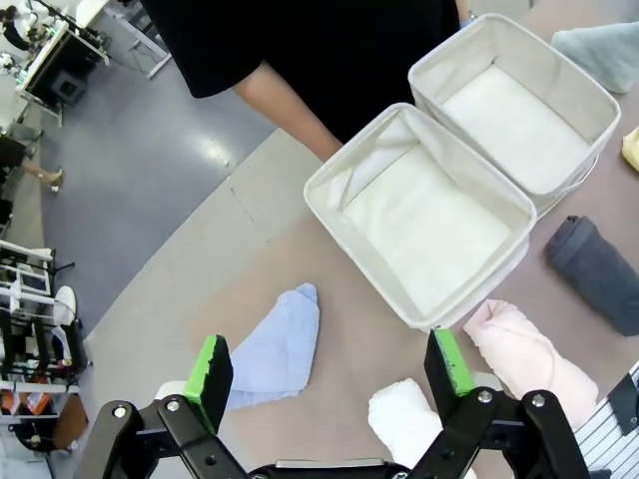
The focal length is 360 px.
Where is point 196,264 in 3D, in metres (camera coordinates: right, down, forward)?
(-0.659, 0.119, 1.893)

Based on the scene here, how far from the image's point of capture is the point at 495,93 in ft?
1.856

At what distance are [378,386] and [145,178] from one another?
231.2 cm

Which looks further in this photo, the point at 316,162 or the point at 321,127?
the point at 316,162

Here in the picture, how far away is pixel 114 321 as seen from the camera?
2.088 m

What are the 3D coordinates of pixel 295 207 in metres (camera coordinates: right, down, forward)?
(-0.107, -0.173, 1.731)

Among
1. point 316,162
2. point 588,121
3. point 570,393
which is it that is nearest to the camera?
point 570,393

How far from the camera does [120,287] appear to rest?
2161 millimetres

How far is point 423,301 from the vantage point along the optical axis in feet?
1.766

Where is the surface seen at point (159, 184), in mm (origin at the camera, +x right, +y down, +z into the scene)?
(-1050, -392, 2229)

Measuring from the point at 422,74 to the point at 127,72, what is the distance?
3.496 m

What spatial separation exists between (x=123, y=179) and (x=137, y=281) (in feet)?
2.916

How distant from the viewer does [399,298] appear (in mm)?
475

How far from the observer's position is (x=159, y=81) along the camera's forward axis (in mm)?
2628

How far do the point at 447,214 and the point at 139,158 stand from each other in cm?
248.5

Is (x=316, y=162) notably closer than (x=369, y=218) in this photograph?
No

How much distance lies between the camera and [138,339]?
195.7 cm

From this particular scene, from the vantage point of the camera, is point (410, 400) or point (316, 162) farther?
point (316, 162)

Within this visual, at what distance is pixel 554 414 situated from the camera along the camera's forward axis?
0.077 meters

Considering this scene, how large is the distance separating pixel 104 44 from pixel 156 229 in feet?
10.346

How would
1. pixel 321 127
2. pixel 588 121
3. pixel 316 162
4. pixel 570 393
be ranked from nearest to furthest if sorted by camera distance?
pixel 570 393 → pixel 588 121 → pixel 321 127 → pixel 316 162

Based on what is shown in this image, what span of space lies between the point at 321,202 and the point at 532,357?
1.263ft

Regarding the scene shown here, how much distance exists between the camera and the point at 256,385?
19.34 inches
